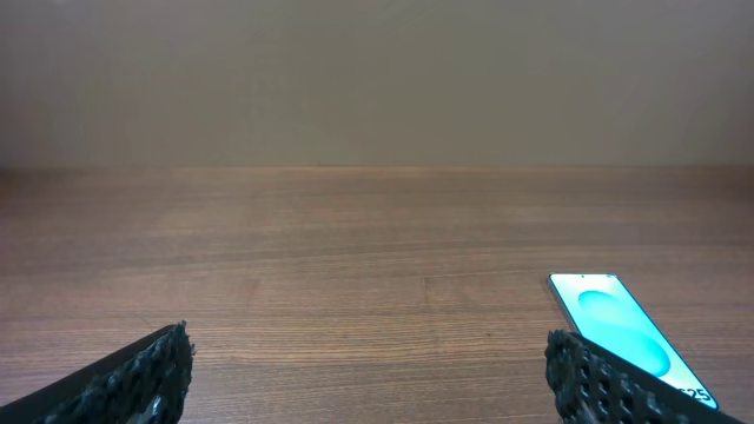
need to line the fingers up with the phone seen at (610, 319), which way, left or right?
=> right
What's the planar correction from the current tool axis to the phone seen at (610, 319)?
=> 21 centimeters to the right; 16 centimeters down
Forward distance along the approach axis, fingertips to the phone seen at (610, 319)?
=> ~19 centimeters
